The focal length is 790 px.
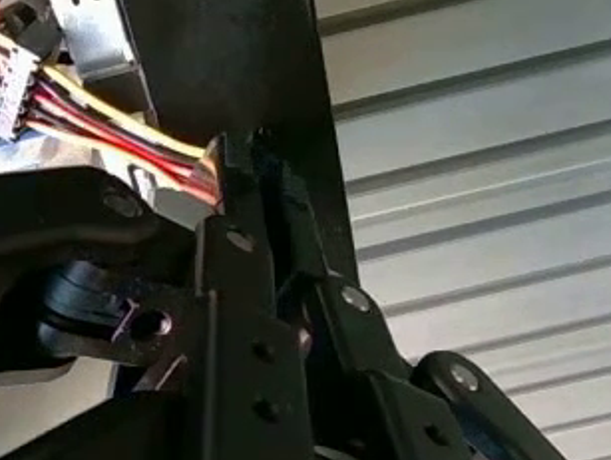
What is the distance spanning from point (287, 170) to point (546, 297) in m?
0.320

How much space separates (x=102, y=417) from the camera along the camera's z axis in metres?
0.081

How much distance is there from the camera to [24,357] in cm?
11.2

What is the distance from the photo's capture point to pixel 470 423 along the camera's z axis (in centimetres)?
11.8

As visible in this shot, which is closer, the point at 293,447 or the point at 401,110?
the point at 293,447

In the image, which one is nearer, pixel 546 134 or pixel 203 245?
pixel 203 245

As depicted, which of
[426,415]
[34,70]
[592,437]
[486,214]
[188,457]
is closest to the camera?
[188,457]

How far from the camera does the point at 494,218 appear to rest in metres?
0.408

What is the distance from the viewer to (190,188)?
15.7 centimetres

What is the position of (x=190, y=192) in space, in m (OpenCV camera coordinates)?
(-0.024, -0.008, 0.158)

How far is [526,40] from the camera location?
361 mm

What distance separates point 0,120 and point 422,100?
244mm

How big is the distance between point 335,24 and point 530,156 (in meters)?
0.120

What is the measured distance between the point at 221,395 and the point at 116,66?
9.2cm

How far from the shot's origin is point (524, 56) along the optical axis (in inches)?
14.37

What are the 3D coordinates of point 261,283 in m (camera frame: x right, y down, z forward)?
(-0.007, 0.008, 0.115)

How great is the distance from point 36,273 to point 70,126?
56mm

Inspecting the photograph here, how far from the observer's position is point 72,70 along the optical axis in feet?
0.496

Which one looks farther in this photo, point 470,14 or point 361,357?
point 470,14

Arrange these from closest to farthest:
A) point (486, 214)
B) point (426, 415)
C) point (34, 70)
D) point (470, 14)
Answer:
point (426, 415), point (34, 70), point (470, 14), point (486, 214)

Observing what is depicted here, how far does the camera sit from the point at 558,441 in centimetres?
50.5

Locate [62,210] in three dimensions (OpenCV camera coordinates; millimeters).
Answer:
(-34, -3, 107)

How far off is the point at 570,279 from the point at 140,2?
0.347 m
